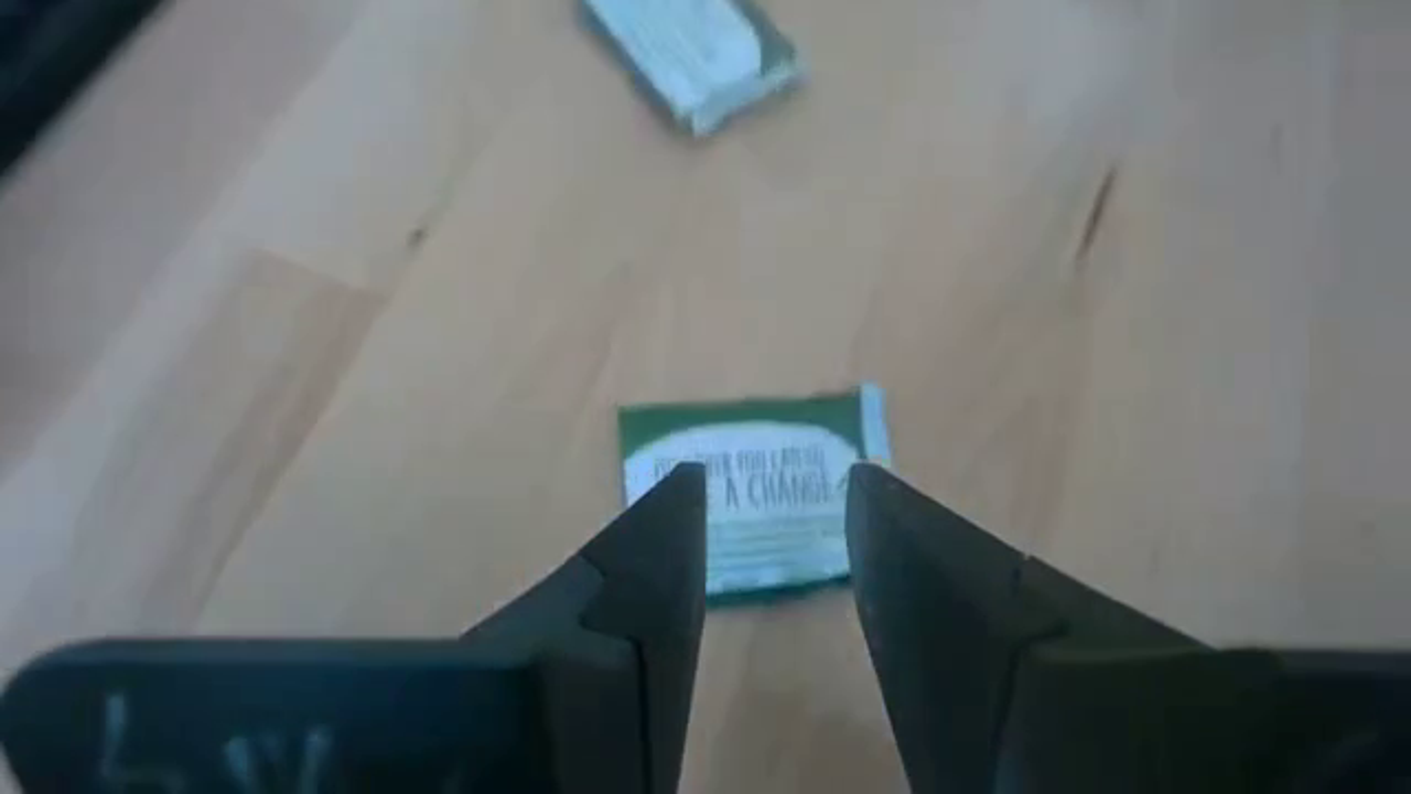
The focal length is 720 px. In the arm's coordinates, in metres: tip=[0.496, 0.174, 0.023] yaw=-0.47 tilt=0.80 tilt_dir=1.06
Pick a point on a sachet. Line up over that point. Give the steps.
Sachet: pixel (750, 497)
Going straight down, the gripper lands at: (758, 553)
Error right in the image ≈ -0.001 m
Error up in the image ≈ 0.011 m
Image right, in the arm's axes = (cos(yaw), sin(yaw)) = (cos(-0.47), sin(-0.47)) = (0.892, -0.453)
Image up, in the arm's axes = (-sin(yaw), cos(yaw)) = (0.453, 0.892)
Move = error right × image right + error up × image up = -0.001 × (0.892, -0.453) + 0.011 × (0.453, 0.892) = (0.004, 0.010) m
Goal = tip + move = (0.496, 0.174) + (0.004, 0.010) = (0.500, 0.184) m
Distance to move = √(0.004² + 0.010²) = 0.011 m
Lined up to begin with (within 0.02 m)? 0.011 < 0.02, so yes
